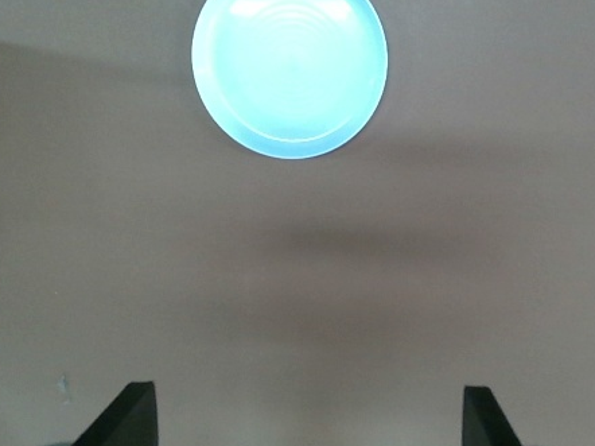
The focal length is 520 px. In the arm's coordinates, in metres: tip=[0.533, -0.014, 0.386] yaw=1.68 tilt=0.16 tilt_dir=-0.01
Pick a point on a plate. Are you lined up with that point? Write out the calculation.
Plate: at (290, 49)
Where the gripper would land: (341, 165)
Offset right in the image ≈ -0.048 m
Offset up in the image ≈ 0.117 m
Image right, in the arm's axes = (cos(yaw), sin(yaw)) = (cos(1.68), sin(1.68)) = (-0.109, 0.994)
Image up, in the arm's axes = (-sin(yaw), cos(yaw)) = (-0.994, -0.109)
Move = offset right × image right + offset up × image up = -0.048 × (-0.109, 0.994) + 0.117 × (-0.994, -0.109) = (-0.111, -0.060) m
Goal = tip + move = (0.533, -0.014) + (-0.111, -0.060) = (0.422, -0.074) m
Length of the move = √((-0.111)² + (-0.060)²) = 0.126 m
Lined up (within 0.02 m)? 0.126 ≥ 0.02, so no
